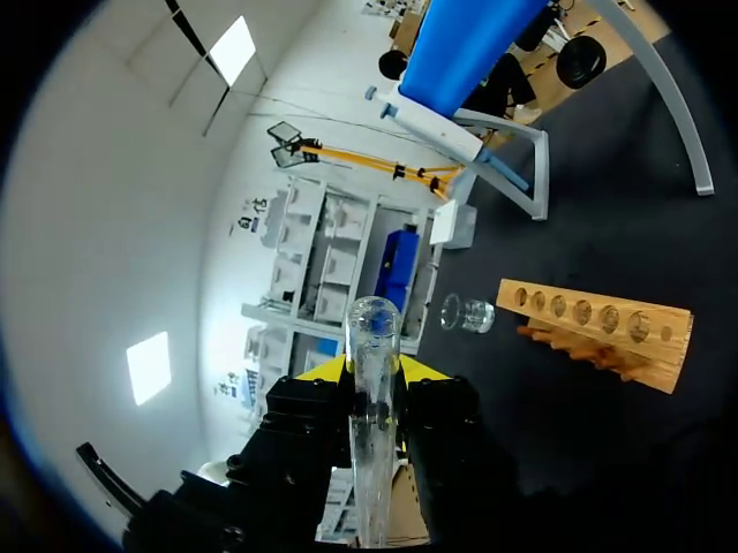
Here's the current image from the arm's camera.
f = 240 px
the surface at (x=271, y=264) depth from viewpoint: 2.28 m
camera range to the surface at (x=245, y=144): 2.19 m
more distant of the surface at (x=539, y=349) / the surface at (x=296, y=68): the surface at (x=296, y=68)
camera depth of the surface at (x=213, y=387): 2.27 m
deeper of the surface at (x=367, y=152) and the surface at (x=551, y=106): the surface at (x=367, y=152)
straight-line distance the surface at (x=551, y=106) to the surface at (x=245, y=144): 2.90 m
